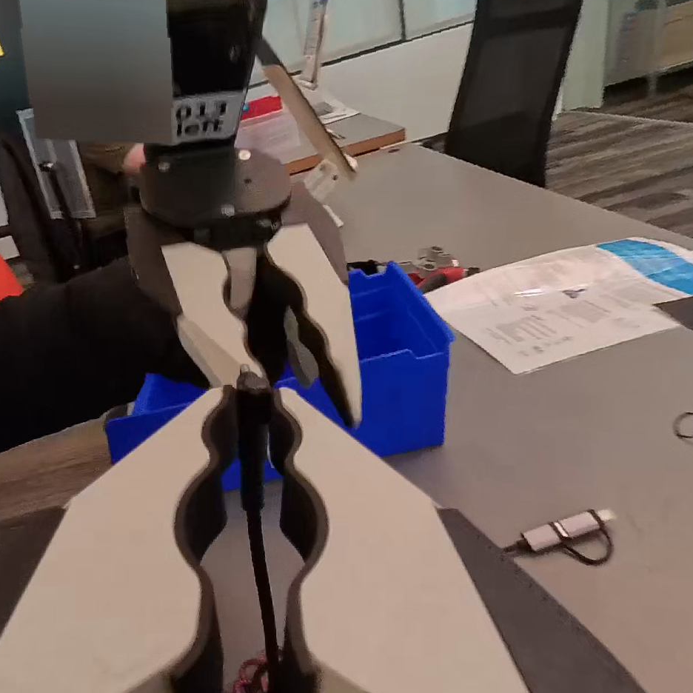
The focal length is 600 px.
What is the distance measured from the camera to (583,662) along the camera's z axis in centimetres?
7.1

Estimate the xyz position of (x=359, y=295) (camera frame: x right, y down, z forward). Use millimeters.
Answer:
(5, -45, 664)

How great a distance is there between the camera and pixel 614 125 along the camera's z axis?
4628mm

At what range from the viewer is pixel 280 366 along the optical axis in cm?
30.6

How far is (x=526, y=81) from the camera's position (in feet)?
5.451

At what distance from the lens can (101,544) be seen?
78 millimetres

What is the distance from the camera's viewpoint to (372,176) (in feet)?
5.348

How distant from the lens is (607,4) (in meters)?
5.113

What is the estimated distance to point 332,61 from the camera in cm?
505.1

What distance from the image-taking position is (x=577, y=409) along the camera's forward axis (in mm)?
547
